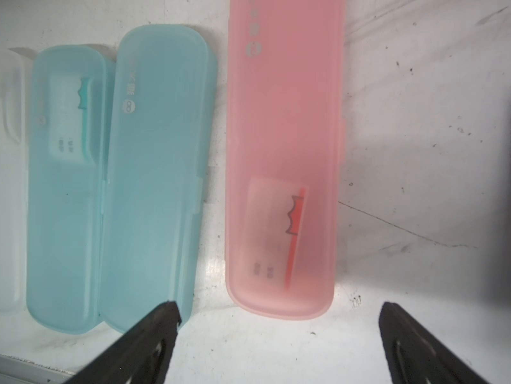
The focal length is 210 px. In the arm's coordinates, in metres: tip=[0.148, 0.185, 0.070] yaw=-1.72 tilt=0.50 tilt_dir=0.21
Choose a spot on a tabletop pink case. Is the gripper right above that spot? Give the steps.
Tabletop pink case: at (286, 146)
Where the gripper would land: (294, 277)
Offset right in the picture ≈ -0.006 m
Offset up in the picture ≈ 0.079 m
Picture right, in the arm's axes = (cos(yaw), sin(yaw)) = (cos(-1.72), sin(-1.72)) = (-0.149, -0.989)
Picture up, in the arm's axes = (-sin(yaw), cos(yaw)) = (0.989, -0.149)
Move = offset right * picture right + offset up * picture up = -0.006 * (-0.149, -0.989) + 0.079 * (0.989, -0.149) = (0.079, -0.006) m
Target = tip + move = (0.148, 0.185) + (0.079, -0.006) = (0.227, 0.179) m
Length of the move = sqrt(0.079^2 + (-0.006)^2) = 0.079 m
Lined up (within 0.02 m)? 0.079 >= 0.02, so no
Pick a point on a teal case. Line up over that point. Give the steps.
Teal case: at (166, 61)
Where the gripper would land: (294, 277)
Offset right in the picture ≈ -0.094 m
Offset up in the picture ≈ 0.139 m
Picture right, in the arm's axes = (cos(yaw), sin(yaw)) = (cos(-1.72), sin(-1.72)) = (-0.149, -0.989)
Picture up, in the arm's axes = (-sin(yaw), cos(yaw)) = (0.989, -0.149)
Move = offset right * picture right + offset up * picture up = -0.094 * (-0.149, -0.989) + 0.139 * (0.989, -0.149) = (0.151, 0.072) m
Target = tip + move = (0.148, 0.185) + (0.151, 0.072) = (0.299, 0.257) m
Length of the move = sqrt(0.151^2 + 0.072^2) = 0.167 m
Lined up before moving (within 0.02 m)? 0.167 >= 0.02, so no
